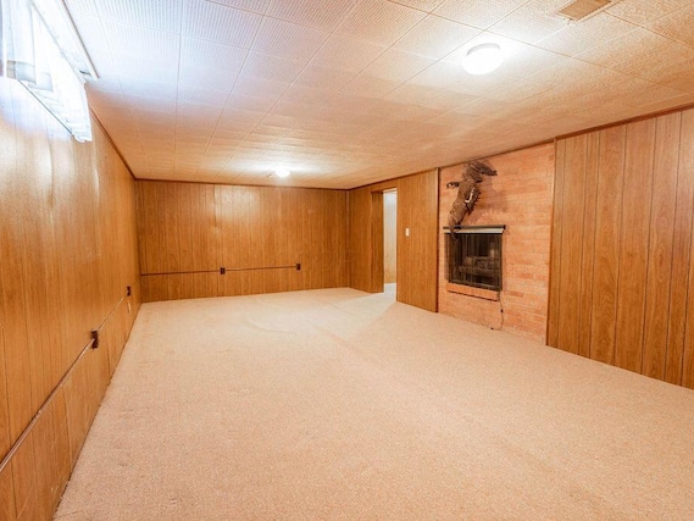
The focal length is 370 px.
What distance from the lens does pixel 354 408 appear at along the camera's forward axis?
2.64 metres

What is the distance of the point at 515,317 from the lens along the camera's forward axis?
4.42 metres

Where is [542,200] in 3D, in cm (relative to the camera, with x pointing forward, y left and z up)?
(409, -216, 66)

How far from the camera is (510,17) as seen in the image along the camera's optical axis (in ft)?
5.65

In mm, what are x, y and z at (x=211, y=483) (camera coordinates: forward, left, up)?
(1855, 676, -1113)

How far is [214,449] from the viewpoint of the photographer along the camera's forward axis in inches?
84.4

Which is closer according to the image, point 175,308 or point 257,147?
point 257,147

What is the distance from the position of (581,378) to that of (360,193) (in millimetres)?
5424

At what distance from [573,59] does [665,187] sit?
5.51ft

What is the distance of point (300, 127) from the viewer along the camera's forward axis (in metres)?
3.40

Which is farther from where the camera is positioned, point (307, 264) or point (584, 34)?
point (307, 264)

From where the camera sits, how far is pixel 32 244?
159 cm

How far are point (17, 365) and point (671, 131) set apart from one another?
14.4 feet

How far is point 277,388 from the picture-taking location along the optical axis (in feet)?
9.72

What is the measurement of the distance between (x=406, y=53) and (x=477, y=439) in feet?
7.47

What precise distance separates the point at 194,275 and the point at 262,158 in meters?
3.23

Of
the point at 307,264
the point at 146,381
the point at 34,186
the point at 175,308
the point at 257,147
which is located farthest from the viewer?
the point at 307,264

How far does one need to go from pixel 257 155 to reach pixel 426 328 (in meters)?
3.03

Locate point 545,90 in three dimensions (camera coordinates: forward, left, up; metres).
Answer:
(2.58, -1.39, 1.18)

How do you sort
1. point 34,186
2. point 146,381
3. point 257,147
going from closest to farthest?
point 34,186
point 146,381
point 257,147

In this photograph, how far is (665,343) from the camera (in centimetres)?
307

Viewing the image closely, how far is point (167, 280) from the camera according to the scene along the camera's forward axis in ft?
22.2

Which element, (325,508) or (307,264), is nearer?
(325,508)
